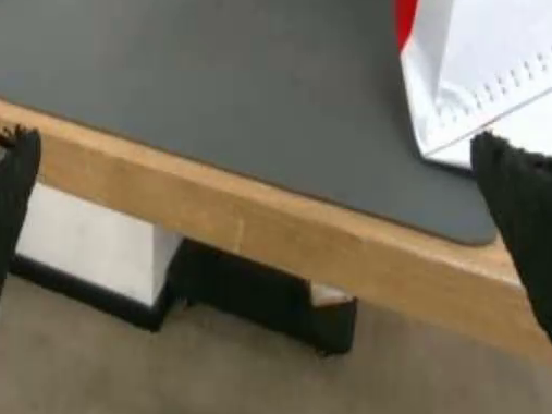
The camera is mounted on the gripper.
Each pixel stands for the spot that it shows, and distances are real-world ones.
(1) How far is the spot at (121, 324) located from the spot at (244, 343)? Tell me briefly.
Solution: approx 0.314 meters
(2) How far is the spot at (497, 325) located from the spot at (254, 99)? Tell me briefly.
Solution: approx 0.142 meters
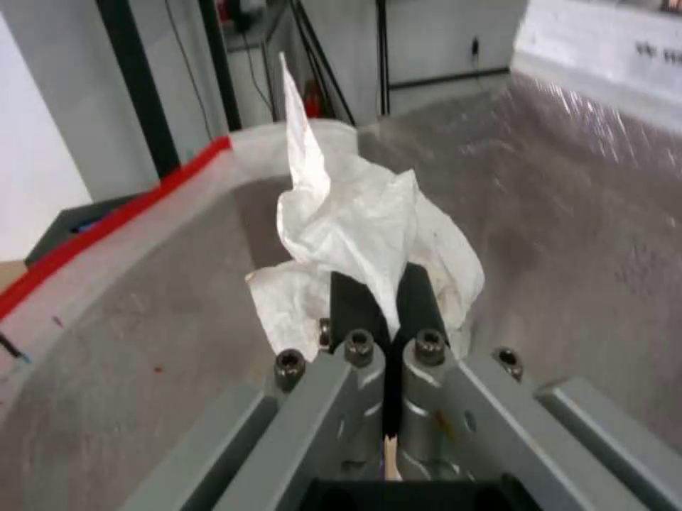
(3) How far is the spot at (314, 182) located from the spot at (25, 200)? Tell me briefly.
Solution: approx 0.825 meters
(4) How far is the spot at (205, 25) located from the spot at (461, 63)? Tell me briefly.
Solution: approx 2.269 meters
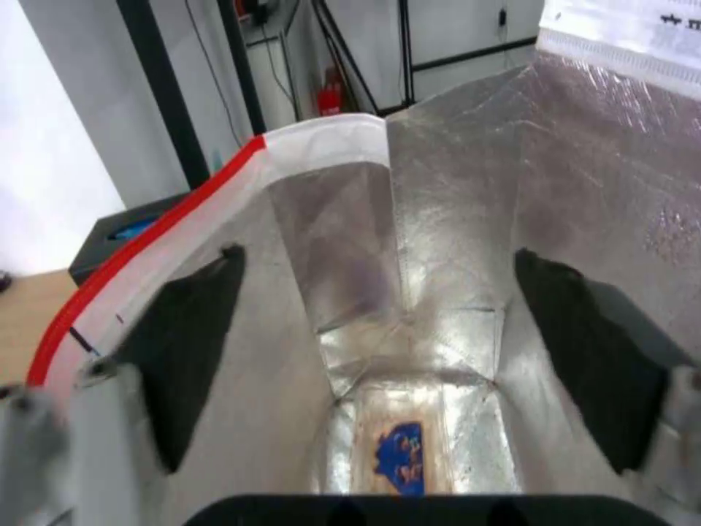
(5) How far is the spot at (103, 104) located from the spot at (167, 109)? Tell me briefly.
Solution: approx 0.115 meters
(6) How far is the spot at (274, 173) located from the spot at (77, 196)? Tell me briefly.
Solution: approx 0.668 meters
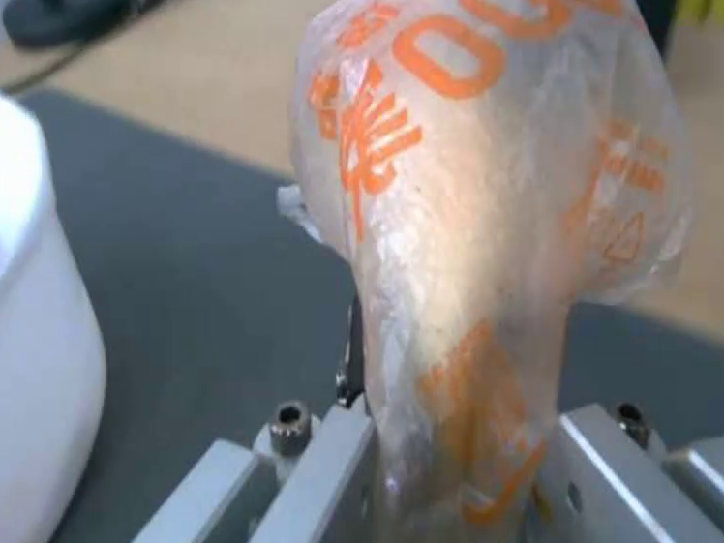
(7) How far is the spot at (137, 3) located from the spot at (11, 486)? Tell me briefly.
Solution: approx 0.482 meters
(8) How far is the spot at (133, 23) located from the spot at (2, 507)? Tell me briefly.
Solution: approx 0.450 meters
